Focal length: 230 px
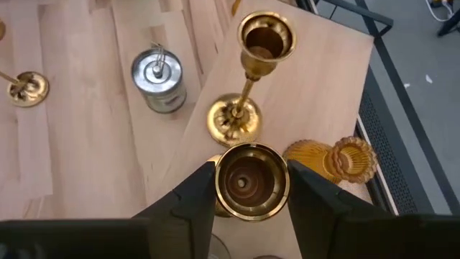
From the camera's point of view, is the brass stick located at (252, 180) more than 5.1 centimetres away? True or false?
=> True.
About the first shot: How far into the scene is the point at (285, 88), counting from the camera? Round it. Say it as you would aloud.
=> Thirty centimetres.
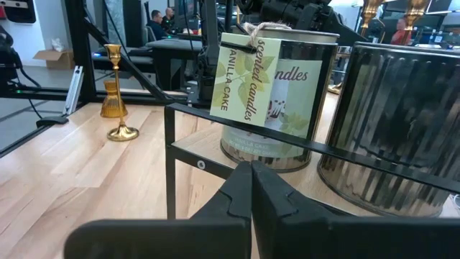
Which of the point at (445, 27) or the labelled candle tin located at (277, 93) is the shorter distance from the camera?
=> The labelled candle tin located at (277, 93).
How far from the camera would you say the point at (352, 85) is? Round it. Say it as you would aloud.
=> Fourteen centimetres.
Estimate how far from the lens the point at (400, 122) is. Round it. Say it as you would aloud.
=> Twelve centimetres.
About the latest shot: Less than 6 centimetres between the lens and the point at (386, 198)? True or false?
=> False.
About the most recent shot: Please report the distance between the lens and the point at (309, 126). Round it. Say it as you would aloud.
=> Sixteen centimetres.
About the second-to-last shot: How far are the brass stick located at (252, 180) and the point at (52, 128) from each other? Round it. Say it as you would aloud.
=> Forty-three centimetres.
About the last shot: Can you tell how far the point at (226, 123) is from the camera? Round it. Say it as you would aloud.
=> Fifteen centimetres.
